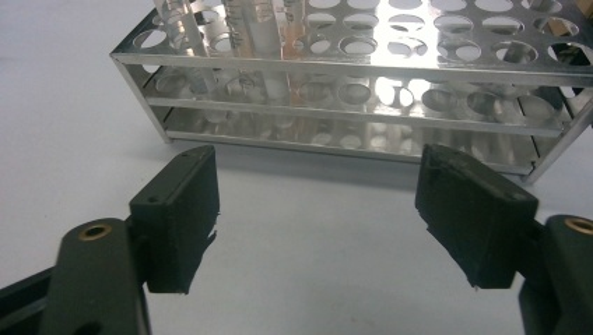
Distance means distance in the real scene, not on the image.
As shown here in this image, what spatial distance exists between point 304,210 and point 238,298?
60 mm

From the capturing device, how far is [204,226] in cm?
9.1

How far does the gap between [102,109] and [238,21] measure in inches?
6.45

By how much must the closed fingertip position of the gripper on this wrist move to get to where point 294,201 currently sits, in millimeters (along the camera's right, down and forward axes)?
(-10, 14, 72)

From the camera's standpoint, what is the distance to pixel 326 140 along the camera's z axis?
18.7cm

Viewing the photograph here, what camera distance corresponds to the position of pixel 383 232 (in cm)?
16.7

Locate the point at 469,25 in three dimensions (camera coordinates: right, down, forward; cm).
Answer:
(8.9, -7.3, 15.4)

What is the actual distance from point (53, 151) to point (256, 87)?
0.176 meters

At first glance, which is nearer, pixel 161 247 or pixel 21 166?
pixel 161 247

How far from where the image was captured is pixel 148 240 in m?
0.072

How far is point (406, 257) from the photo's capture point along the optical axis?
15.8cm

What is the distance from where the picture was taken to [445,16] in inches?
6.29

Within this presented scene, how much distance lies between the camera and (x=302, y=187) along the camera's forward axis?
0.190 metres

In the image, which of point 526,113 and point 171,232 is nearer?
point 171,232

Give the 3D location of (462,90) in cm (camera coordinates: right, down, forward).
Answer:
(8.3, -3.9, 15.2)

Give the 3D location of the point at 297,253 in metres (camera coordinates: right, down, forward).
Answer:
(0.001, 0.046, 0.164)

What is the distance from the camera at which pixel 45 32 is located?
1.136 feet

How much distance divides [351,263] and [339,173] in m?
0.059

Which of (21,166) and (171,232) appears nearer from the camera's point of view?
(171,232)

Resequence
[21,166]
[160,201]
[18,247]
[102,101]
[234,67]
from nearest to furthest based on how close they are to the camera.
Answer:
[160,201], [234,67], [18,247], [21,166], [102,101]

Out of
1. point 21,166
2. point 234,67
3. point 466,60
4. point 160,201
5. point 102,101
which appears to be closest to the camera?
point 160,201

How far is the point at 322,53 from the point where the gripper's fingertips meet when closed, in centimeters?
7.1

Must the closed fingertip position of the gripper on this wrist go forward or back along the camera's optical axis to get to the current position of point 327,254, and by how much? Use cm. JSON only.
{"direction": "forward", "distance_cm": 5.0}

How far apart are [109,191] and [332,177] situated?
14.6 centimetres

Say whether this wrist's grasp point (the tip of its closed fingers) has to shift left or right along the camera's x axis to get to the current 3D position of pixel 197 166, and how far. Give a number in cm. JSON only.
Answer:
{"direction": "left", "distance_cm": 3.7}

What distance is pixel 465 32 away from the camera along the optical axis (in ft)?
0.486

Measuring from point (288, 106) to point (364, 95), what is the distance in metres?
0.041
